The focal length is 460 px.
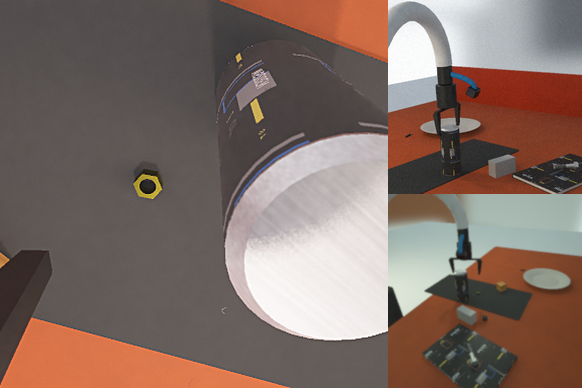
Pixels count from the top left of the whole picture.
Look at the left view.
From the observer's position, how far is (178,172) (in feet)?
0.772

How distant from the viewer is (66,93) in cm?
21.8

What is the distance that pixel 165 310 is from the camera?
0.907 feet

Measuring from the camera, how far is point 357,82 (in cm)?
21.3

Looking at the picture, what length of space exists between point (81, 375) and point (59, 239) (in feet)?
0.356

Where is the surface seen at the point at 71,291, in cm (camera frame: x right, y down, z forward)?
(-7.3, 5.8, 27.2)

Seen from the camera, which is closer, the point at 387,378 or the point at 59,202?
the point at 59,202

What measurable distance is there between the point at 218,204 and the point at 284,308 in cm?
14.2

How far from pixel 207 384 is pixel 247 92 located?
0.748ft

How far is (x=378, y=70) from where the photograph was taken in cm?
21.0

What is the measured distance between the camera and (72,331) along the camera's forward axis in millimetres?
289

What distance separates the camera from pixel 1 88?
0.716 ft

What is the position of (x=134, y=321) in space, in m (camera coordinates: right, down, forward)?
(-0.037, 0.079, 0.281)

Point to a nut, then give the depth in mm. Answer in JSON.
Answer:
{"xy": [144, 190], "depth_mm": 237}

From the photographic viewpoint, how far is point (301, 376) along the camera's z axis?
298mm

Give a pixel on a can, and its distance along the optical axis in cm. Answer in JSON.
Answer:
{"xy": [325, 199], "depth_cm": 9.1}

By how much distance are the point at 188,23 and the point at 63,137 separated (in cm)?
8.3

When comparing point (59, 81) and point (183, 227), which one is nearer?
point (59, 81)

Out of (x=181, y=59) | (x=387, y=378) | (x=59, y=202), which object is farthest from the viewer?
(x=387, y=378)
